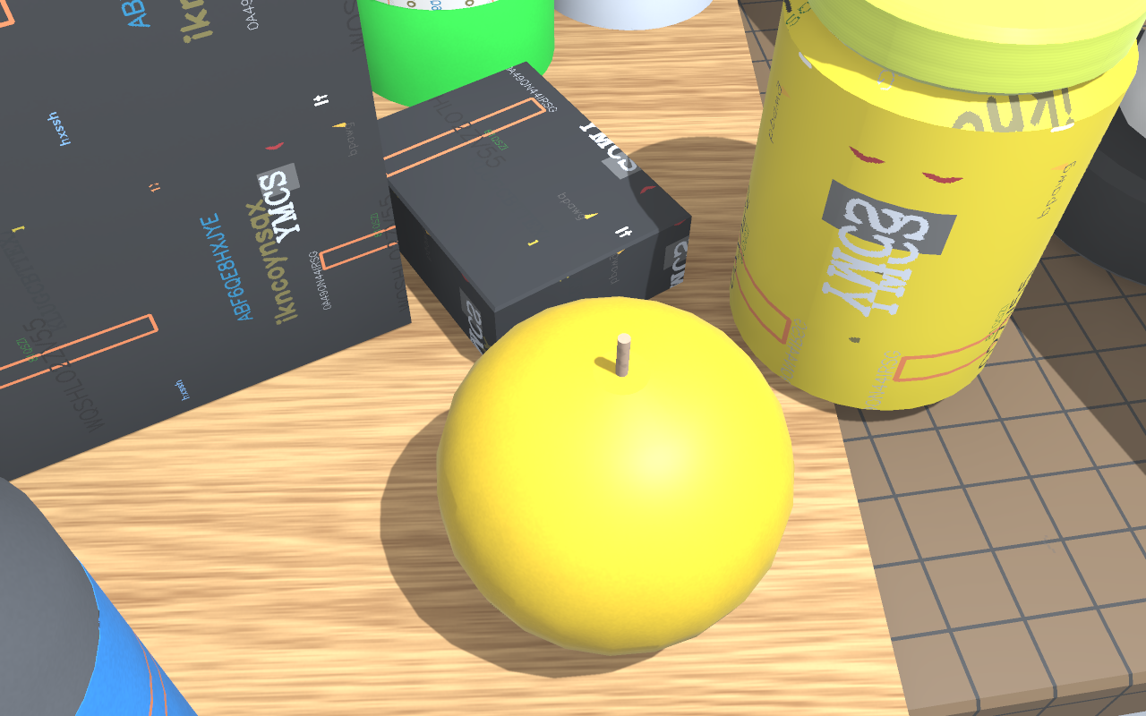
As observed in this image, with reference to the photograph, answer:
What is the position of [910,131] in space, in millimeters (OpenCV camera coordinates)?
(68, -46, 210)

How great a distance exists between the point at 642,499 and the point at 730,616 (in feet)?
0.23

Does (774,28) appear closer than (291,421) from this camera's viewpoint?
No

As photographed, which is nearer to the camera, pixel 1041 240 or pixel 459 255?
pixel 1041 240

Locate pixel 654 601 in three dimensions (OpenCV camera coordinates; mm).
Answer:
(15, 46, 198)

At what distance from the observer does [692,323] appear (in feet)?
0.72

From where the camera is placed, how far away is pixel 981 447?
282mm

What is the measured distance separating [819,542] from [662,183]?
5.37 inches

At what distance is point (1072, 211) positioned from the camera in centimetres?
31.8

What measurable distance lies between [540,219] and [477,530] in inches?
4.44

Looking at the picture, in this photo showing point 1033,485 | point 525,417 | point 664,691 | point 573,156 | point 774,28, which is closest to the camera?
point 525,417

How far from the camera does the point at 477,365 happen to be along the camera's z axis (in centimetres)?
22.1

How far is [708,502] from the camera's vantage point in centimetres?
19.6

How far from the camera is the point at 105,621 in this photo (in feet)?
0.50

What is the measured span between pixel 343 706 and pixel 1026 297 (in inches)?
8.97

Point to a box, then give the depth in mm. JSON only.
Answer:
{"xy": [524, 205], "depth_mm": 294}

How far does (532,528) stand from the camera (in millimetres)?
196

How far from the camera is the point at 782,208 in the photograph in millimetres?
250
